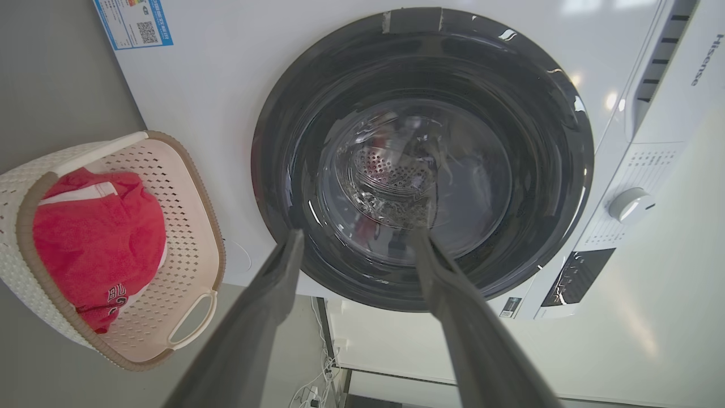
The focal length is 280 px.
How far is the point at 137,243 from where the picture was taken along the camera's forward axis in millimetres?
456

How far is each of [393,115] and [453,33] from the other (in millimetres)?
134

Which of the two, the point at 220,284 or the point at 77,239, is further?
the point at 220,284

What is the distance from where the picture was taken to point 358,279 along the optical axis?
567 mm

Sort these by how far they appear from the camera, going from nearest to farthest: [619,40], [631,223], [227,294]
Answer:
[619,40], [631,223], [227,294]

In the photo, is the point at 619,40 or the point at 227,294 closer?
the point at 619,40

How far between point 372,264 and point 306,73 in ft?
1.22

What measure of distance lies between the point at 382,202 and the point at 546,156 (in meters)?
0.28

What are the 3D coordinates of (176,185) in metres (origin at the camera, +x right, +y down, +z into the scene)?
(-0.320, -0.052, 0.472)

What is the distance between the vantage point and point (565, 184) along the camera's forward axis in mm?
403

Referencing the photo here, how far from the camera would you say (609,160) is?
42.9 cm

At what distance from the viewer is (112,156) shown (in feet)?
1.37

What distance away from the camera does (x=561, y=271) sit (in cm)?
55.0

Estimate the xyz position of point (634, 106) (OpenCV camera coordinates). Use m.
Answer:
(0.399, -0.159, 0.385)

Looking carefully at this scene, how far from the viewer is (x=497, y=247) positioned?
0.47 m

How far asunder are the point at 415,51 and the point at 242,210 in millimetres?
448

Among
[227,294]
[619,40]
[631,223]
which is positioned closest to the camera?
[619,40]

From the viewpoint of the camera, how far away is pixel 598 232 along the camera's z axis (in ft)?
1.63

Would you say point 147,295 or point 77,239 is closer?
point 77,239

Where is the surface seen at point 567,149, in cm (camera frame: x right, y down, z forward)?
(29.0, -9.2, 38.2)

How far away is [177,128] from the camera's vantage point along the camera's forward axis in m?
0.52

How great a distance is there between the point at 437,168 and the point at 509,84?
164mm

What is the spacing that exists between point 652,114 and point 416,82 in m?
0.36
